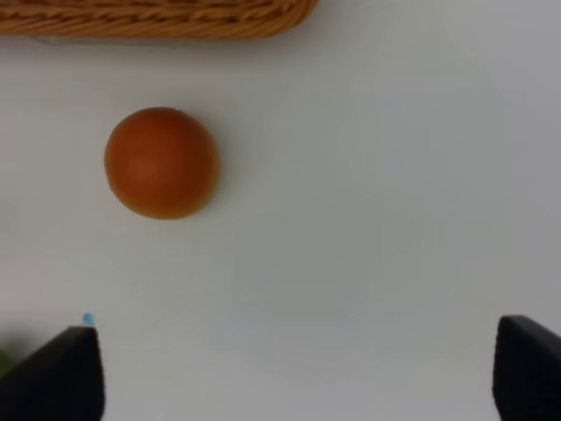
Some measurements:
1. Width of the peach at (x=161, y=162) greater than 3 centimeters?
yes
